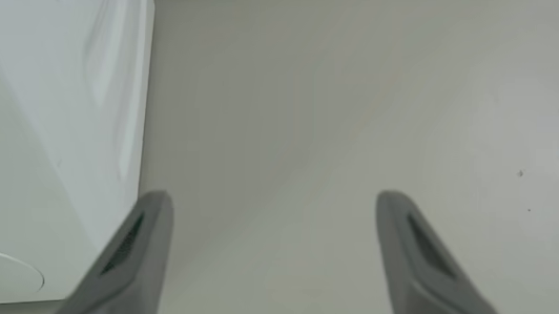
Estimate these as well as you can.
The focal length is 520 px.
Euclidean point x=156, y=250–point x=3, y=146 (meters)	0.25
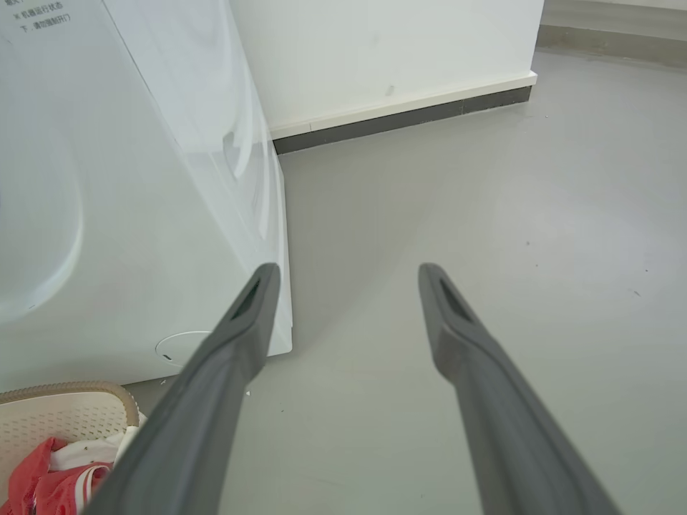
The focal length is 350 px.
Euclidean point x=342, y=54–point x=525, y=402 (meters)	0.88
